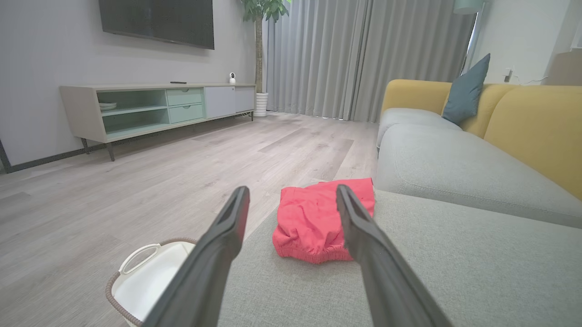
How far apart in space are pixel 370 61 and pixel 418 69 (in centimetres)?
71.0

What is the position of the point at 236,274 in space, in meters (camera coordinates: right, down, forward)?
(-0.078, 0.143, 0.312)

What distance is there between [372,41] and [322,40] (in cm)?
78.0

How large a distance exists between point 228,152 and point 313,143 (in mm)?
868

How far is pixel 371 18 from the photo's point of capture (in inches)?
126.54

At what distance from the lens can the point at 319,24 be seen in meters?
3.48

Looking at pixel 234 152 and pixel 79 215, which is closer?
pixel 79 215

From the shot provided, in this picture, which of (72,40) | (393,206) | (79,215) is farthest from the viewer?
(72,40)

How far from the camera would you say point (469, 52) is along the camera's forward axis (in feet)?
9.40

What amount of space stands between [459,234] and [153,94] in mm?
2234

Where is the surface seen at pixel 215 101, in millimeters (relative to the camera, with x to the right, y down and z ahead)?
(-826, -788, 2406)

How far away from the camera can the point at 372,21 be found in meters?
3.22

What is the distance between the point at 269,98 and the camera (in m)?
4.20

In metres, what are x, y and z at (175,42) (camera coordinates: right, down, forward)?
(-1.132, -1.286, 2.130)

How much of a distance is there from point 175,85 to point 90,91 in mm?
652

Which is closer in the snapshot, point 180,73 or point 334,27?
point 180,73

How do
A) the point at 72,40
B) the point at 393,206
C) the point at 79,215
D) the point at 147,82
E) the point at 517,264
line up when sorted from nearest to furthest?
1. the point at 517,264
2. the point at 393,206
3. the point at 79,215
4. the point at 72,40
5. the point at 147,82

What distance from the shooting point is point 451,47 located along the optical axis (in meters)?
2.98

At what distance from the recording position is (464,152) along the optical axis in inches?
34.88

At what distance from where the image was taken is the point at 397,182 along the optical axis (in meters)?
0.72

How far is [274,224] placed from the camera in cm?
41.7

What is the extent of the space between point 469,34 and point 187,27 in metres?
3.53

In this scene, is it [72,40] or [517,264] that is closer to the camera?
[517,264]
